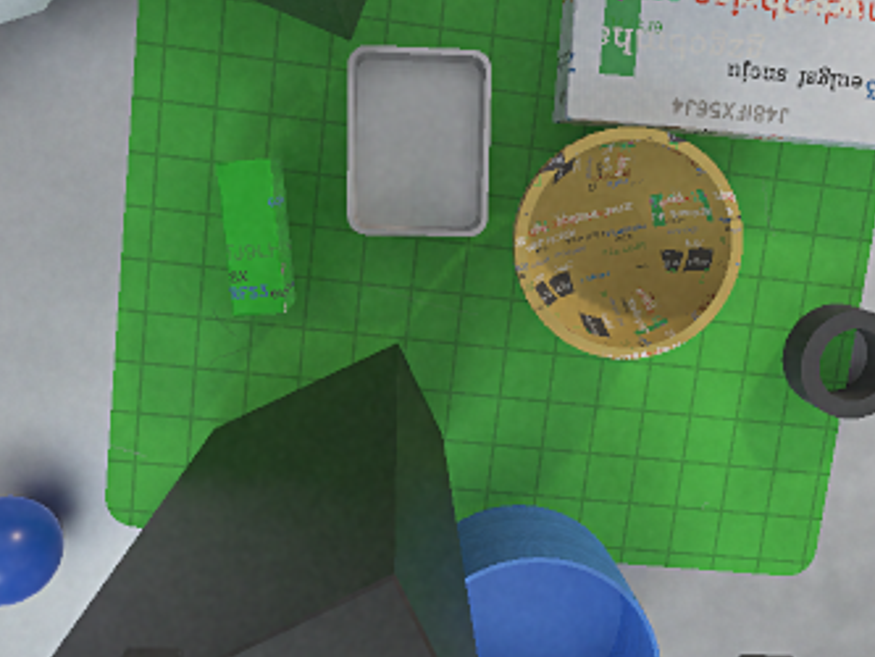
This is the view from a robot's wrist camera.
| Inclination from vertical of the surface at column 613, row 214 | 90 degrees |
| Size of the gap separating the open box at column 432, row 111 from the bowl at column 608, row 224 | 0.4 inches |
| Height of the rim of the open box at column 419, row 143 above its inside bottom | 1.0 inches |
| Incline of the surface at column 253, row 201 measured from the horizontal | 0 degrees |
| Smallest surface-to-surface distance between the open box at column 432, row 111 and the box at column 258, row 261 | 1.0 inches |
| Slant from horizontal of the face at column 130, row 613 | 90 degrees |
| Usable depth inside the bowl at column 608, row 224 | 1.7 inches |
